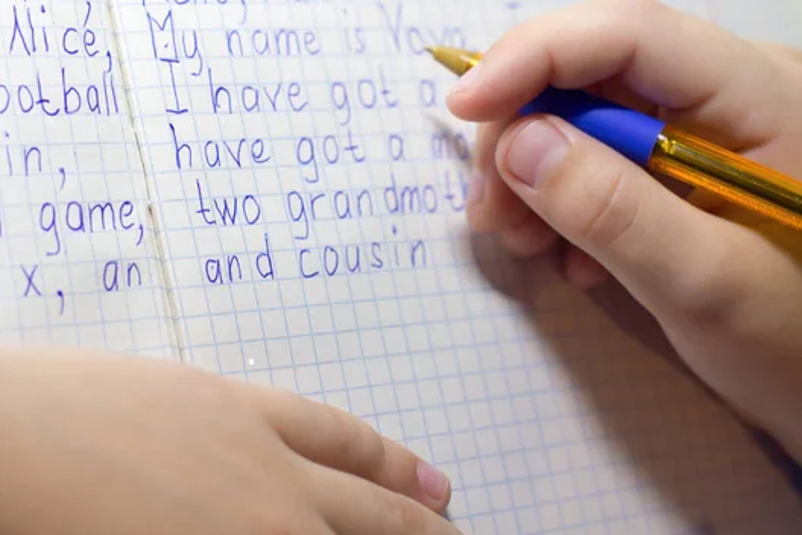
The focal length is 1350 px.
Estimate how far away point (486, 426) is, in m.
0.267
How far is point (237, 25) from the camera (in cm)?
27.1
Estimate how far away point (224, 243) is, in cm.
25.6
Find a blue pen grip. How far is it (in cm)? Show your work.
Position in the image: (602, 120)
Opposite edges: (538, 96), (655, 142)
Size in the image = √((655 − 538)² + (142 − 96)²) = 126 px
Physical size ≈ 2.4 cm
Distance from the camera = focal length × physical size ÷ size in the image = 1350 × 2.4 ÷ 126 = 25.7 cm
